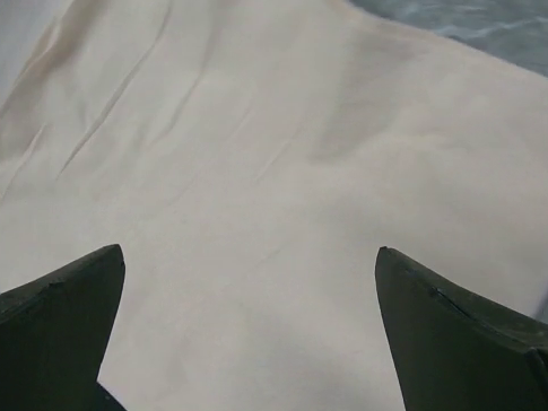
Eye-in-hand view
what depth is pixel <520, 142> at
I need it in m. 0.244
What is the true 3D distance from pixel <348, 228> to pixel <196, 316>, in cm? 11.8
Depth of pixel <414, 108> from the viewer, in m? 0.260
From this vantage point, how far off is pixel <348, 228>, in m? 0.279
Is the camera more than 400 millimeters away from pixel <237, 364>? No.
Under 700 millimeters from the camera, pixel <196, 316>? Yes.
